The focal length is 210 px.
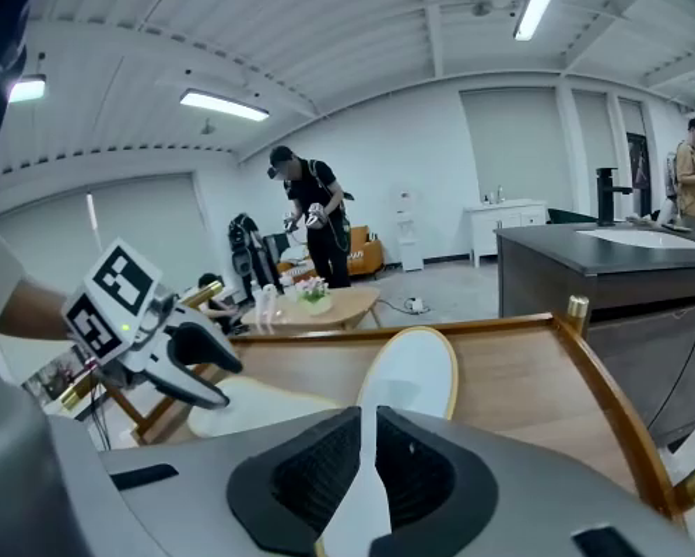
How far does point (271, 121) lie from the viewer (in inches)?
121.39

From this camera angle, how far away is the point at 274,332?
1171 millimetres

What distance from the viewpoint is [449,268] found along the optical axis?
8.904ft

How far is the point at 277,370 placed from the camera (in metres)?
0.322

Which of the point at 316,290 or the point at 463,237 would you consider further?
the point at 463,237

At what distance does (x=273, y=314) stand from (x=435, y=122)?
3.180 metres

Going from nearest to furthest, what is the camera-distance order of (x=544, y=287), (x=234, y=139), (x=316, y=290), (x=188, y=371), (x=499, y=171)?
(x=188, y=371) < (x=544, y=287) < (x=316, y=290) < (x=499, y=171) < (x=234, y=139)

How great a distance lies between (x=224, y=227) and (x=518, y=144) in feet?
15.787

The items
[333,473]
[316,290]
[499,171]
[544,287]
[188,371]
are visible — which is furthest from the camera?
[499,171]

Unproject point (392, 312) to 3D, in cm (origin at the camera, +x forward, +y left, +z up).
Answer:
(190.0, -41.2, -31.3)

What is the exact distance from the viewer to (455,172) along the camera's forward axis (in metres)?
2.628

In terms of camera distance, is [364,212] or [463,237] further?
[364,212]

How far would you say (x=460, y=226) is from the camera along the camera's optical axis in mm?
2804

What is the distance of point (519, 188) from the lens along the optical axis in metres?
2.382

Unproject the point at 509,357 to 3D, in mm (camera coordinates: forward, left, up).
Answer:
(198, -192, -90)

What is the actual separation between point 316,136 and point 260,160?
1205 millimetres

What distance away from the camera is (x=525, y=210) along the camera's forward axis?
81.10 inches

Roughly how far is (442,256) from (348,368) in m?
3.161

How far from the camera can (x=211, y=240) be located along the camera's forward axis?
3.433 metres

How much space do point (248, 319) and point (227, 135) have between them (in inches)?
135.58

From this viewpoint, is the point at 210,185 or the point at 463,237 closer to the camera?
the point at 463,237

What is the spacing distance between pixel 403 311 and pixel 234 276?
3218mm

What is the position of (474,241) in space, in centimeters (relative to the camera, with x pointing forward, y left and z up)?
(242.1, -159.5, 50.7)
